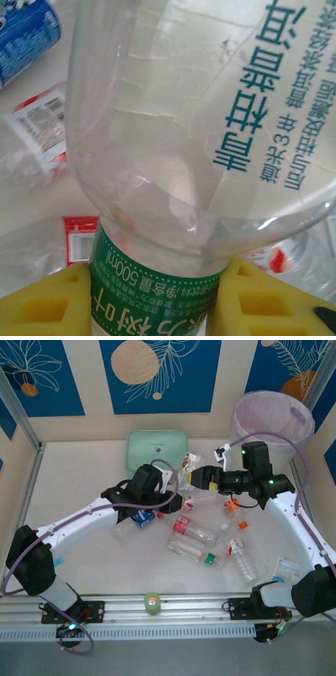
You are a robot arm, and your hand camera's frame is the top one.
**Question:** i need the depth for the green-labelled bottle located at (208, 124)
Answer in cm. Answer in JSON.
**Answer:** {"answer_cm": 5.3}

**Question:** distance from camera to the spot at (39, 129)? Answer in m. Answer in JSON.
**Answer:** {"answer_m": 0.209}

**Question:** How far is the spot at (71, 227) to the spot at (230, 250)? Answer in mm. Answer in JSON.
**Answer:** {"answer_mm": 172}

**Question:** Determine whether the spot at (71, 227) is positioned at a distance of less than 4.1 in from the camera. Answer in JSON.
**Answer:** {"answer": false}

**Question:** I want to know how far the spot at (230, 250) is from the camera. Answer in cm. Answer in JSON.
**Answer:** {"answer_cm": 6.3}

